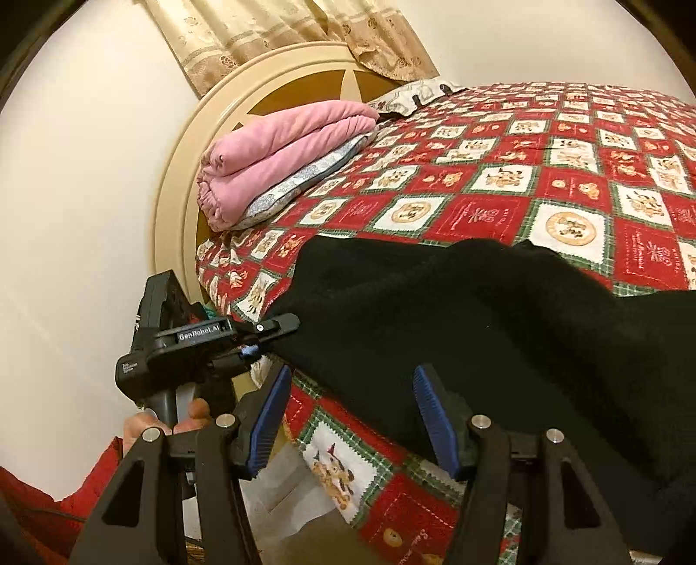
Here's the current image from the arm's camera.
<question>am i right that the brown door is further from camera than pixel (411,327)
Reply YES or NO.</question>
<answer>This photo doesn't show any brown door.</answer>
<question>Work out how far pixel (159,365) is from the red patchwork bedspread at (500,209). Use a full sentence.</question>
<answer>The estimated distance from the red patchwork bedspread at (500,209) to pixel (159,365) is 34.1 centimeters.</answer>
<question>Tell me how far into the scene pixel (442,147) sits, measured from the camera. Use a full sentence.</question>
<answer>The camera is separated from pixel (442,147) by 44.7 centimeters.</answer>
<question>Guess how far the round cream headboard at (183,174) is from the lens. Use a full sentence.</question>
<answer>Seen from the camera, the round cream headboard at (183,174) lies at a depth of 72.4 centimeters.</answer>
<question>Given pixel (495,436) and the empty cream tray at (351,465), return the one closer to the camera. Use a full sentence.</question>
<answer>I can't find the empty cream tray in this picture.</answer>
